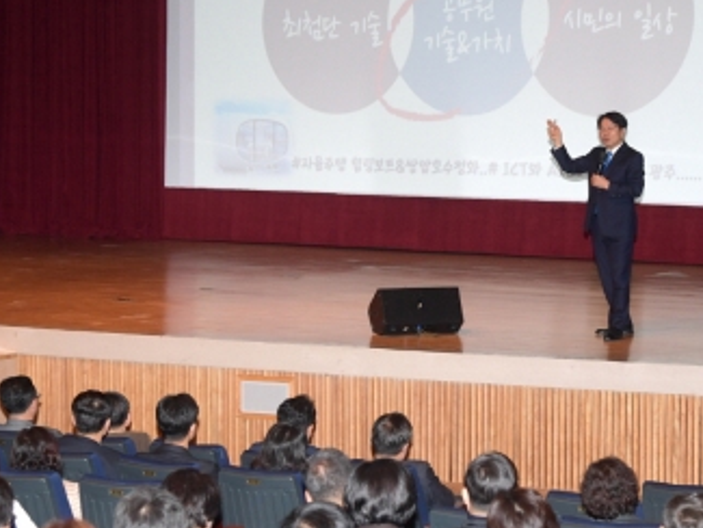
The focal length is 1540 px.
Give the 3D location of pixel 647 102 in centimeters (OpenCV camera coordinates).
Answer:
(219, -119, 1136)

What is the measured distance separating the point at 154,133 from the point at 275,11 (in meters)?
1.95

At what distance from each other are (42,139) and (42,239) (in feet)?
3.34

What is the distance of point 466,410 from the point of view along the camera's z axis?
7194 millimetres

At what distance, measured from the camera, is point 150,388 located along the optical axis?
25.4 feet

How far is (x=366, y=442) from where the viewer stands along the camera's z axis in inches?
289

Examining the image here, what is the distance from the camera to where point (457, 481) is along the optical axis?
7.31 metres

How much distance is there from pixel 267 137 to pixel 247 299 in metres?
3.70

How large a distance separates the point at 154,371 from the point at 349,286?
2.83 metres

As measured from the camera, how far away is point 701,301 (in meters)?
9.54

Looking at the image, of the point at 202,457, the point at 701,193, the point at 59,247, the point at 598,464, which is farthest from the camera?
the point at 59,247

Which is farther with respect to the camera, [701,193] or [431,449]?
[701,193]

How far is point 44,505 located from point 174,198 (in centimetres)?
953

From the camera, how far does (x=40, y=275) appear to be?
1083cm

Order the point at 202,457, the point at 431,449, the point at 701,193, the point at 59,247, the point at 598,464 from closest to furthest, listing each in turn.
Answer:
the point at 598,464
the point at 202,457
the point at 431,449
the point at 701,193
the point at 59,247

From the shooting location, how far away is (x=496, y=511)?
12.2 feet

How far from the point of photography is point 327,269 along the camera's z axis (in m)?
11.5

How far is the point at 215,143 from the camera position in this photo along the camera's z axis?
13287mm

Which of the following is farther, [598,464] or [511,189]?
[511,189]

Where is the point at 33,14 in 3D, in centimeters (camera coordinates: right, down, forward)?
(-299, -235, 1457)

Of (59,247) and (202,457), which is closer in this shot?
(202,457)

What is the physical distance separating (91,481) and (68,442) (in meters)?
1.00

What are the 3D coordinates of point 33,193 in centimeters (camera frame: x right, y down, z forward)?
(-305, -67, 1482)
